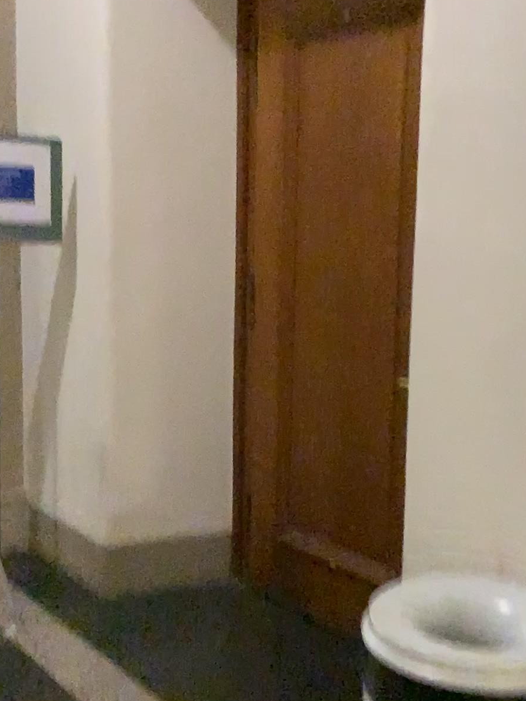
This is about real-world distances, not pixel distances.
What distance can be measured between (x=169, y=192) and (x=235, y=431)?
100cm

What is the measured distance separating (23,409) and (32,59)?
1516 mm

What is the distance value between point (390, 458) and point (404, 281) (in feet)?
1.99

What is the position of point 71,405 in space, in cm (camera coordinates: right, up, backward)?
(-79, -23, -395)

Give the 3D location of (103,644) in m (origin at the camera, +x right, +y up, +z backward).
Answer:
(-0.59, -1.08, -3.49)

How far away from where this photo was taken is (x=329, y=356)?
3.41m

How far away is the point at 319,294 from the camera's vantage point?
343 cm

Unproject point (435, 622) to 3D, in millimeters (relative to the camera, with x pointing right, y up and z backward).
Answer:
(371, -585, -2003)

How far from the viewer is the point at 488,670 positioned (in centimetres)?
169

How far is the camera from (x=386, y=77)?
3120mm

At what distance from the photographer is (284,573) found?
3717 mm

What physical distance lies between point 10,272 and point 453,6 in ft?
8.66

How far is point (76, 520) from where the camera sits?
13.1 feet

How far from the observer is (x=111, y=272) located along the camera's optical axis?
3682mm

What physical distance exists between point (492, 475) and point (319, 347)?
1.38m

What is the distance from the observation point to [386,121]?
3129 mm

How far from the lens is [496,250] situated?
2.09 meters
